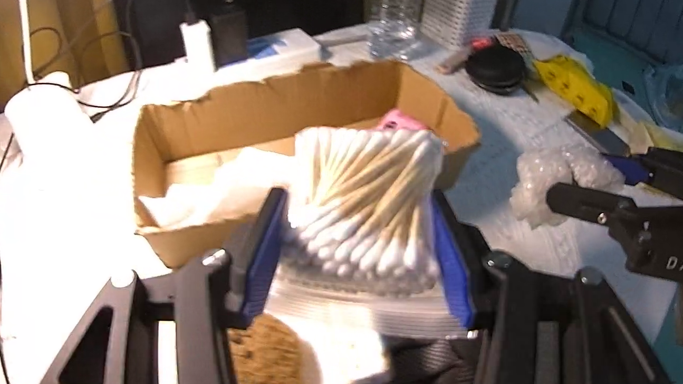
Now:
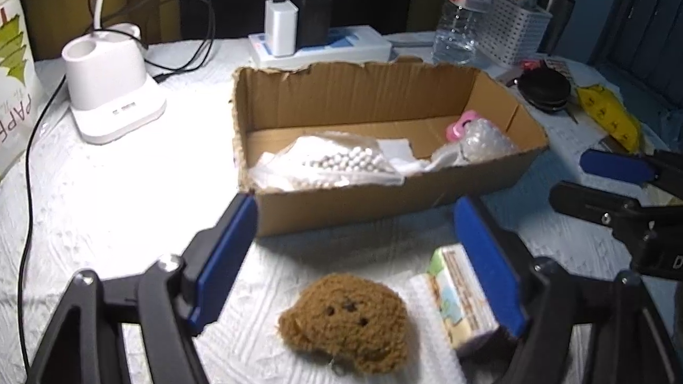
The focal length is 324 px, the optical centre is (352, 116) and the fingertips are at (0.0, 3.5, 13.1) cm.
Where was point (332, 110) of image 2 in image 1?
[244, 130]
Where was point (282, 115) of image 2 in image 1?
[195, 142]
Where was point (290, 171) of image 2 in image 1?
[193, 203]
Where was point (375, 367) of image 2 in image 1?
out of view
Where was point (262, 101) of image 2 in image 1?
[172, 132]
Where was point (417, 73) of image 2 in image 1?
[329, 79]
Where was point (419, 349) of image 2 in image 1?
[321, 380]
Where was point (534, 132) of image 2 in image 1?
[463, 127]
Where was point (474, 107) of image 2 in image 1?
[400, 106]
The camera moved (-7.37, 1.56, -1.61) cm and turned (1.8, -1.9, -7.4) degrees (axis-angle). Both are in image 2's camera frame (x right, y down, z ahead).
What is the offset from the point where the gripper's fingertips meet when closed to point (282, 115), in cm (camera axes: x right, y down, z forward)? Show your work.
Match in image 1: (195, 142)
Lens distortion: too large to triangulate
Depth ≈ 29.2 cm
Right of the camera ≈ -6.5 cm
Down from the camera ≈ -0.1 cm
Offset = (right, down, depth) - fingertips = (-6.5, -0.1, 29.2) - (0.0, 3.5, 13.1) = (-6.5, -3.6, 16.1) cm
If I closed now, would that point be between the fingertips? no
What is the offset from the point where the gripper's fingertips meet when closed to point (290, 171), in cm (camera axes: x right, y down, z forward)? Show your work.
Match in image 1: (193, 203)
Lens distortion: too large to triangulate
Depth ≈ 19.3 cm
Right of the camera ≈ -3.8 cm
Down from the camera ≈ 3.4 cm
Offset = (right, down, depth) - fingertips = (-3.8, 3.4, 19.3) - (0.0, 3.5, 13.1) = (-3.8, -0.1, 6.2) cm
If I closed now, would that point be between the fingertips? no
